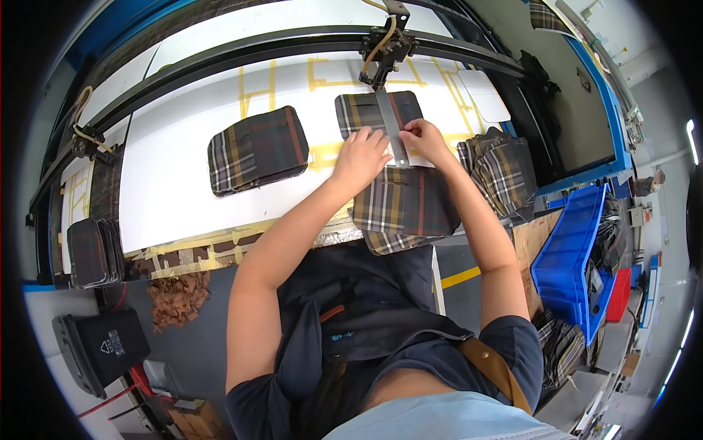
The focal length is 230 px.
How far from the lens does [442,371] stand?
22.3 cm

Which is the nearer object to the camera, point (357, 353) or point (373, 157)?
point (357, 353)

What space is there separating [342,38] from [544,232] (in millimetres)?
789

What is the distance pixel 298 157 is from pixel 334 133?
0.305 feet

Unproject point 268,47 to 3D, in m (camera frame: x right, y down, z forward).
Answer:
(-0.164, -0.297, 0.280)

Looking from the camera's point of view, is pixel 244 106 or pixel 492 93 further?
pixel 492 93

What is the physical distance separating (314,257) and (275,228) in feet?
1.11

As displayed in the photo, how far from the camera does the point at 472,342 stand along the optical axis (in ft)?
0.84

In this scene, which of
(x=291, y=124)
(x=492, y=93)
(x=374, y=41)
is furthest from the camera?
(x=492, y=93)

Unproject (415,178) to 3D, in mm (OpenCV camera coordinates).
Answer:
(107, -82, 444)

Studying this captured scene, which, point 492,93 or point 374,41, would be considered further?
point 492,93

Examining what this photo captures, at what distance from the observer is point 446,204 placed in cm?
45.4

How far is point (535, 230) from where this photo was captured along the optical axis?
55.8 cm

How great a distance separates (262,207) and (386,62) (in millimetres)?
361

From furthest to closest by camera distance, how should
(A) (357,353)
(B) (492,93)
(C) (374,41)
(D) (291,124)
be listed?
1. (B) (492,93)
2. (D) (291,124)
3. (C) (374,41)
4. (A) (357,353)

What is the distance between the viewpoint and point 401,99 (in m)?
0.48

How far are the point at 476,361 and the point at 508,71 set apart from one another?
0.68 meters

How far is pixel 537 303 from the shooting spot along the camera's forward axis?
518 mm

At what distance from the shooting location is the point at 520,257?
0.53m

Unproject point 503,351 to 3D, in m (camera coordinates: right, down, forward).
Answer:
(0.176, 0.166, 0.204)

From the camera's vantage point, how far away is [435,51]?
1.205 ft

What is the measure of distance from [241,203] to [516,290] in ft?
1.68

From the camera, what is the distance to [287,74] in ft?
1.42
